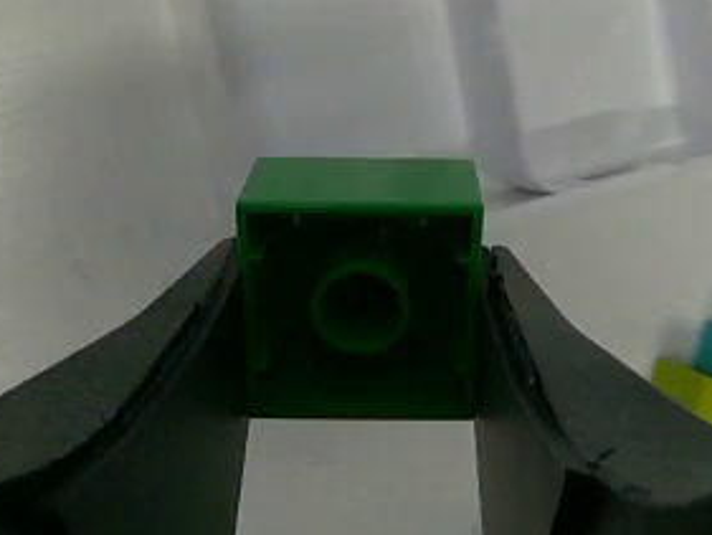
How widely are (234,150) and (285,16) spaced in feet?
0.15

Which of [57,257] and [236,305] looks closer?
[236,305]

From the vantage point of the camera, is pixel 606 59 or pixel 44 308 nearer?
pixel 44 308

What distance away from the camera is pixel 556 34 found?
1.079 feet

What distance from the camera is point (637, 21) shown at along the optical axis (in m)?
0.34

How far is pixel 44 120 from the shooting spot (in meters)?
0.29

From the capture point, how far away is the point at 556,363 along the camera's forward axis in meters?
0.10

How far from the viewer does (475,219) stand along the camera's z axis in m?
0.13

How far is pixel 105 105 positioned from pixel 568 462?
0.25 m

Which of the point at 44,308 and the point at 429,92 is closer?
the point at 44,308

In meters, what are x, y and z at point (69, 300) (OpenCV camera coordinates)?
(-0.084, 0.009, 0.300)

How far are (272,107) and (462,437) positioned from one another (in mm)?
129

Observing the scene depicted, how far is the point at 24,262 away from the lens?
295mm

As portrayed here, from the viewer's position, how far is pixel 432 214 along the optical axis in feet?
0.41

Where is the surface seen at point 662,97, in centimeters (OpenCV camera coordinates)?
(10.9, -6.0, 34.4)

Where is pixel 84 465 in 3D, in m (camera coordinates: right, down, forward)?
(-0.019, 0.013, 0.072)

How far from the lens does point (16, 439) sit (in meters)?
0.08

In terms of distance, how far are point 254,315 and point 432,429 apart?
216mm

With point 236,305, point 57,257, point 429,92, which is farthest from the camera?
point 429,92

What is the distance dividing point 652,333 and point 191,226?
17.0 cm

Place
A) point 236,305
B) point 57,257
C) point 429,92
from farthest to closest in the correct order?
1. point 429,92
2. point 57,257
3. point 236,305

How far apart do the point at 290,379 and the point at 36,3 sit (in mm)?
194

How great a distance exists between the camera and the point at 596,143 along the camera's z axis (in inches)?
13.35
